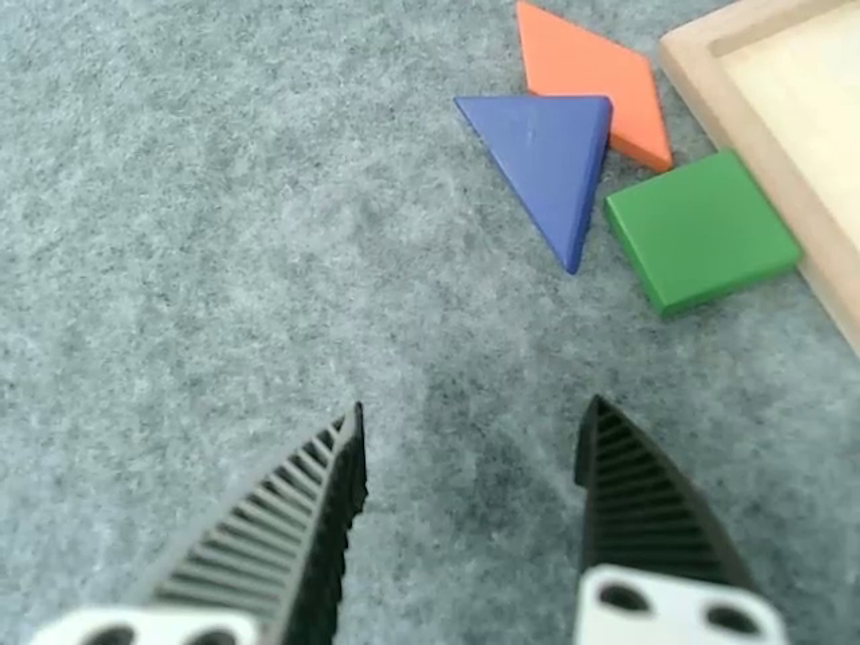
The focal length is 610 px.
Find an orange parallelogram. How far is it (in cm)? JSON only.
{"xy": [590, 75], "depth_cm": 17.8}
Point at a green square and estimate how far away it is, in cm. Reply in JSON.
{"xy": [699, 227], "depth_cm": 15.6}
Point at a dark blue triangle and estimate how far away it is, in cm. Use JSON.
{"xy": [544, 156], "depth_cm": 17.0}
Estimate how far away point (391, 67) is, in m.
0.205
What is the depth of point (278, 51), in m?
0.217
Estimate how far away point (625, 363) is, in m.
0.158
